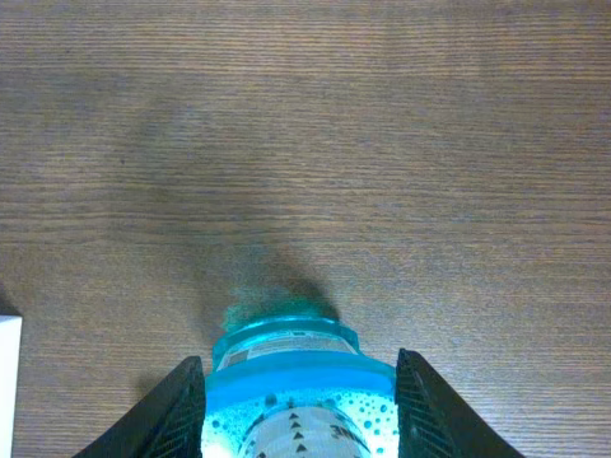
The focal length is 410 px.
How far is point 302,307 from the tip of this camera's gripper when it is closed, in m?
0.153

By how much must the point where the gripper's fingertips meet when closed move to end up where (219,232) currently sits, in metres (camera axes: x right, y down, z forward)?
(-0.047, -0.033, 0.151)

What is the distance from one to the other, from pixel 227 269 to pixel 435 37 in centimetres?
19.5

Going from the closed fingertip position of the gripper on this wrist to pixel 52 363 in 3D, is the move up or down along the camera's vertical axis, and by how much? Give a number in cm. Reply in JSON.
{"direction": "down", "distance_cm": 4.4}

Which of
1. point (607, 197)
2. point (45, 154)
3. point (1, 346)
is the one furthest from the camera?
point (607, 197)

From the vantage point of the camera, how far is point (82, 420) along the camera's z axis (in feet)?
0.765

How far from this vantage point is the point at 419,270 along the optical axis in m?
0.255

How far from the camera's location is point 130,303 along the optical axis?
0.784ft

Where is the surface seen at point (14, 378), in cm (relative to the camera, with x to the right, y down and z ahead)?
(-16.9, 8.7, 23.0)

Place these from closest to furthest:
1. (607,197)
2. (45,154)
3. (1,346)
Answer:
(1,346) < (45,154) < (607,197)

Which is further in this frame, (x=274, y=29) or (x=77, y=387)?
(x=274, y=29)

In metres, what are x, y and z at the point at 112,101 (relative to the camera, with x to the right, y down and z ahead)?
(-0.117, -0.078, 0.245)

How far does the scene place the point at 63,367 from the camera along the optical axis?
9.20 inches

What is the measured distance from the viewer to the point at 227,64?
0.826 feet

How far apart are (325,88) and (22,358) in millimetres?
242

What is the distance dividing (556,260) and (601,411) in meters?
0.096

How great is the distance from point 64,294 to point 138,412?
0.673 ft

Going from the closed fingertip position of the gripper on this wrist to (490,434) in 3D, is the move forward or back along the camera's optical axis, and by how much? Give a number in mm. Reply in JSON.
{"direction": "back", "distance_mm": 32}

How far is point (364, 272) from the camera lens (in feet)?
0.825

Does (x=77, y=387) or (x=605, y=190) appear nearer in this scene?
(x=77, y=387)

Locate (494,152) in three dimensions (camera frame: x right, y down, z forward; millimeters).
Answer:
(118, -48, 263)

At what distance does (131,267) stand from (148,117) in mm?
91

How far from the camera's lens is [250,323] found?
0.243 metres

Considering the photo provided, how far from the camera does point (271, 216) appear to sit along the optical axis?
0.249m

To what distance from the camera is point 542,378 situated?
10.14 inches

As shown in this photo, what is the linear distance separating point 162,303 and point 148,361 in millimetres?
35
